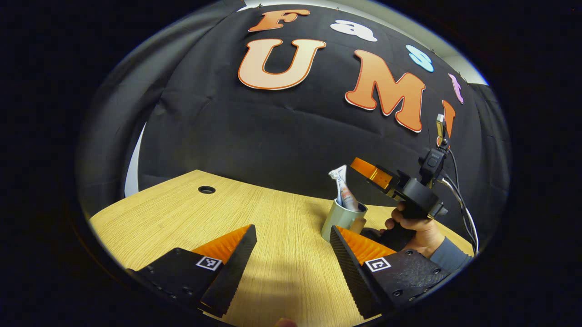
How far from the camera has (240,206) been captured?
1.210ft

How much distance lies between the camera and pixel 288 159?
1.691 ft

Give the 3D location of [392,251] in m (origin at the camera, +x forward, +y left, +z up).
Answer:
(0.073, -0.081, -0.076)

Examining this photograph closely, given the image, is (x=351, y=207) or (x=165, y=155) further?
(x=165, y=155)

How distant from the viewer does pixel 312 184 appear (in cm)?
54.3

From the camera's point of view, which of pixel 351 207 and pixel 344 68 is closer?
pixel 351 207

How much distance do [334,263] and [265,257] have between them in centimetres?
13.3

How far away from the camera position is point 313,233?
0.315 meters

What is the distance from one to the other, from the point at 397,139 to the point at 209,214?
69.0 centimetres

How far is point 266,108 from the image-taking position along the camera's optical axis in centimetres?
46.1

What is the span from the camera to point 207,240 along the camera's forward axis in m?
0.206

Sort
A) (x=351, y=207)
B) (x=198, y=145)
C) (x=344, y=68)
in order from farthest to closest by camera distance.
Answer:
(x=198, y=145) > (x=344, y=68) > (x=351, y=207)

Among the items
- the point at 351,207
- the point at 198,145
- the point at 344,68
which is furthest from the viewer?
the point at 198,145

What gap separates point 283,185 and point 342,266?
464 mm

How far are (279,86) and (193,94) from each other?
37.1 cm

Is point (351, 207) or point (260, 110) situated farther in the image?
point (260, 110)

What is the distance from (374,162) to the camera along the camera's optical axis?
49.8 centimetres

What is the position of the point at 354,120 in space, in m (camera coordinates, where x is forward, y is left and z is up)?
(0.451, -0.226, 0.183)

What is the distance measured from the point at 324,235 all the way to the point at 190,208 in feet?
1.096

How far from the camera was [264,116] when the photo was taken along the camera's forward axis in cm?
47.0

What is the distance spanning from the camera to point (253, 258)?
19.9 cm

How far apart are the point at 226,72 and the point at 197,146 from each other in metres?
0.363

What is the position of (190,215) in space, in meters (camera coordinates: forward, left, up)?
(0.258, 0.230, -0.129)
